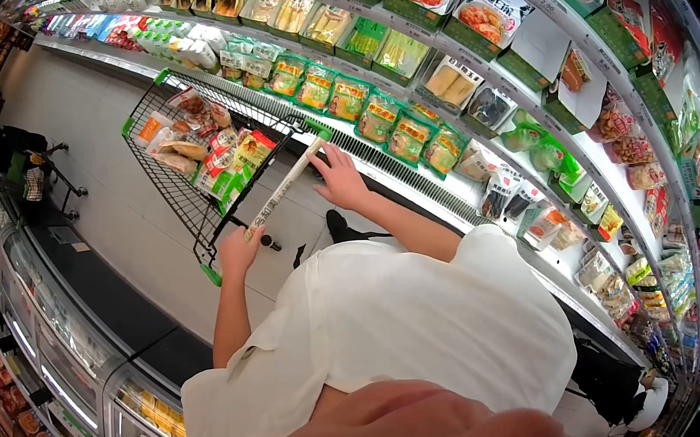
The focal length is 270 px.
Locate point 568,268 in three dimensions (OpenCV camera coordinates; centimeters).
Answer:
(140.2, 30.4, 131.0)

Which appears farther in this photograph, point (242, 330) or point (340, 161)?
point (340, 161)

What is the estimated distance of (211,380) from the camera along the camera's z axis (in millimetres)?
306

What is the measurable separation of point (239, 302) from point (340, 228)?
109.2cm

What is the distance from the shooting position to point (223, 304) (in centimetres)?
54.9

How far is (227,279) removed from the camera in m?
0.600

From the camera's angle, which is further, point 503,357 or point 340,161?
point 340,161

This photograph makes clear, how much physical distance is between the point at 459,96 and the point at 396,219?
48.0 centimetres

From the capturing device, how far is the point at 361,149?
46.84 inches

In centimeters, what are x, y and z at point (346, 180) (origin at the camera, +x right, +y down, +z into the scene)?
(-0.9, -9.3, 66.6)

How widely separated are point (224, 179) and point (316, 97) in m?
0.563

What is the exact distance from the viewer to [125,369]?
811 mm

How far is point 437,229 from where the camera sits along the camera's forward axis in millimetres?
613

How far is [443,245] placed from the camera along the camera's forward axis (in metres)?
0.610

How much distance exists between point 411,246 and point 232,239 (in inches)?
18.22

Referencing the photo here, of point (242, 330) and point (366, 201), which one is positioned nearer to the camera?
point (242, 330)

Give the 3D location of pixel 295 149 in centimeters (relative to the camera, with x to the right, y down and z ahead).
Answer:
(-25.4, -32.5, 124.7)

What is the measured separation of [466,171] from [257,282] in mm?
1380

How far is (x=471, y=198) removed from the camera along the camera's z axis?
1223 millimetres

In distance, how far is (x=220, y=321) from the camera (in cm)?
51.5

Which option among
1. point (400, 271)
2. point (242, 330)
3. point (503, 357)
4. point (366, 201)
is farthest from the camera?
point (366, 201)

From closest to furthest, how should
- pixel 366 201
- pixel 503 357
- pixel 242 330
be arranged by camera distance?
1. pixel 503 357
2. pixel 242 330
3. pixel 366 201

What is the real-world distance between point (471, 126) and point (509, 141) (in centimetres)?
14.6
